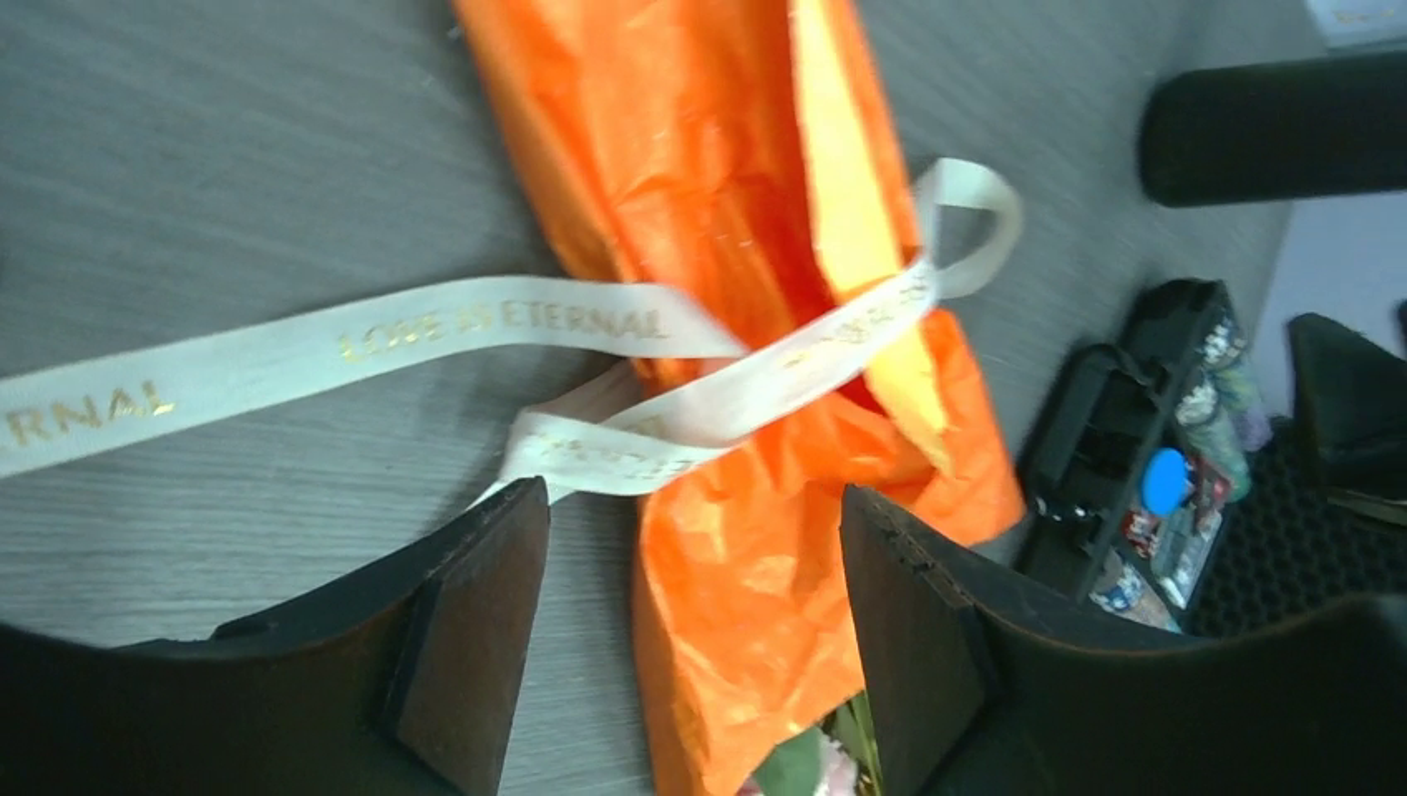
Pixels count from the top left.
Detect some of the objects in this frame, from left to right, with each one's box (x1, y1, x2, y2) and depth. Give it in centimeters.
- white printed ribbon: [0, 159, 1024, 499], 24.1 cm
- orange wrapping paper: [455, 0, 1022, 796], 26.8 cm
- black plastic tray: [1017, 280, 1229, 600], 52.1 cm
- black cylinder: [1138, 51, 1407, 207], 44.5 cm
- blue round cap: [1140, 448, 1188, 517], 52.6 cm

